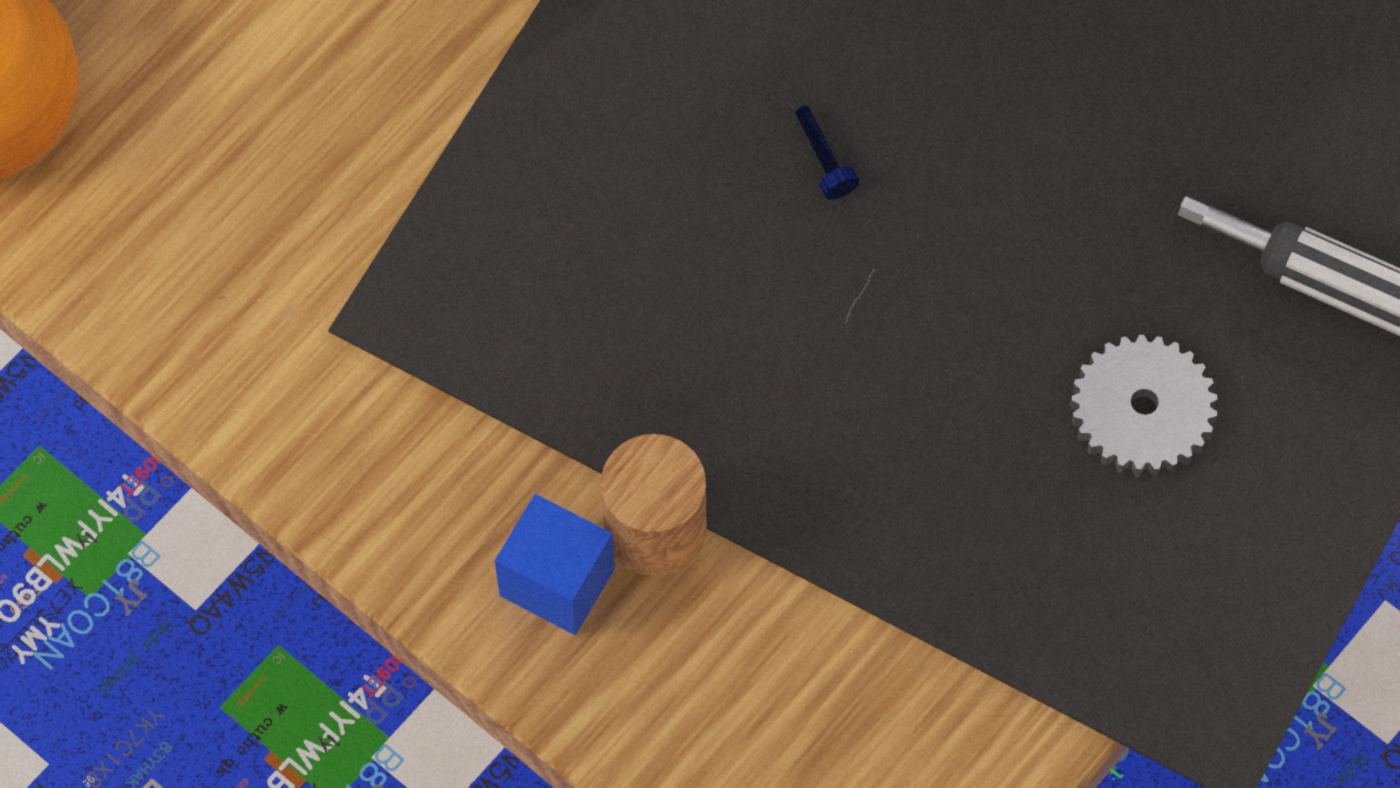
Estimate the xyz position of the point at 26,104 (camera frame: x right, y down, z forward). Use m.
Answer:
(-0.246, -0.106, 1.584)

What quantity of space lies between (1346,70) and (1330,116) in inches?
0.81

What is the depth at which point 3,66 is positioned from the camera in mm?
1577

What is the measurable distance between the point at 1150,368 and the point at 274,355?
32.3 cm

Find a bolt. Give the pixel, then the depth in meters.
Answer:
(835, 175), 1.618 meters

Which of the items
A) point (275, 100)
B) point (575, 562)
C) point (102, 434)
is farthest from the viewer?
point (102, 434)

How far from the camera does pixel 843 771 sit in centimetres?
154.6

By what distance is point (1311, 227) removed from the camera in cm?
162.4

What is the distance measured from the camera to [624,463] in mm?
1540

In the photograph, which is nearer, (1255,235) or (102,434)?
(1255,235)

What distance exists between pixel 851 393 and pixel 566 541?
13.0cm

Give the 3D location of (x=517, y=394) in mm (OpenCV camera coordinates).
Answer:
(-67, 0, 1600)

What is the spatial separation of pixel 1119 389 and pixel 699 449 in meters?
0.15

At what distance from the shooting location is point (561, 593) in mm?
1533

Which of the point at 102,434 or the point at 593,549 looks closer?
the point at 593,549

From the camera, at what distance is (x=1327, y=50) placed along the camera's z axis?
1.65 m

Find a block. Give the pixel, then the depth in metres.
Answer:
(555, 564), 1.537 metres

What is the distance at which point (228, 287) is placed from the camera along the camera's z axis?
162.0 centimetres

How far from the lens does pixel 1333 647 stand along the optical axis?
220.2 cm
